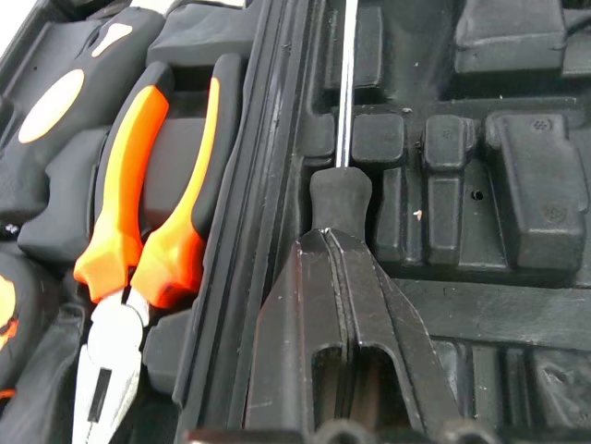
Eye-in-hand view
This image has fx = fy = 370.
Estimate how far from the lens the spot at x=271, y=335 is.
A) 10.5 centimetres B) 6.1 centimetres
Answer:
B
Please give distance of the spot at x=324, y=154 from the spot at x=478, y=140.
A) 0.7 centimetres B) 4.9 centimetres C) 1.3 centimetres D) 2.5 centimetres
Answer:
B
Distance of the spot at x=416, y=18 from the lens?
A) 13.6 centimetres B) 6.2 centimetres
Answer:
A
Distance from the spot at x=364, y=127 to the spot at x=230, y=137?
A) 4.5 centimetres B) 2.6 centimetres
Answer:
A
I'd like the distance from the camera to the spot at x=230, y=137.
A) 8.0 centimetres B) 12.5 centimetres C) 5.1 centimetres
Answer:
B
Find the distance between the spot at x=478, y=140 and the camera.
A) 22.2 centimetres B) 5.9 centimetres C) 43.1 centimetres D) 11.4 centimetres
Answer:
D
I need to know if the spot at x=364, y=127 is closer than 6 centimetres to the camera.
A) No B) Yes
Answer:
A
